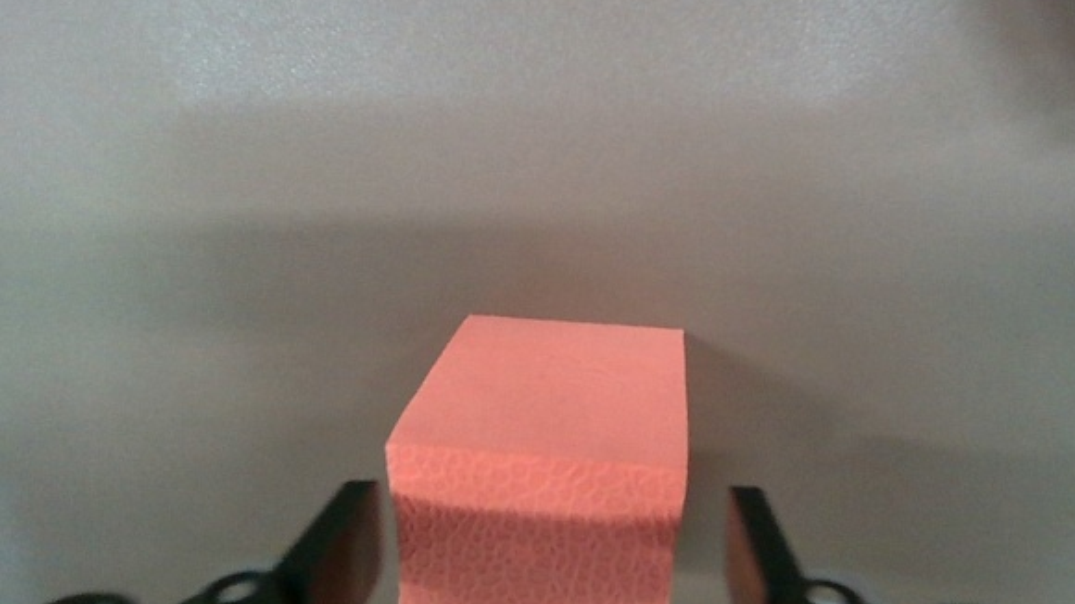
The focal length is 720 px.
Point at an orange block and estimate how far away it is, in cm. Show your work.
Pixel: (542, 504)
Endpoints: (390, 489), (680, 511)
Apparent size = sqrt((680 - 390)^2 + (511 - 489)^2) = 291 px
Real size: about 5.7 cm
Distance from the camera = focal length * real size / apparent size = 720 * 5.7 / 291 = 14.1 cm
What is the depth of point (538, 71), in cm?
17.7
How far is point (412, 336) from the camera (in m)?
0.20
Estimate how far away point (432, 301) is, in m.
0.20
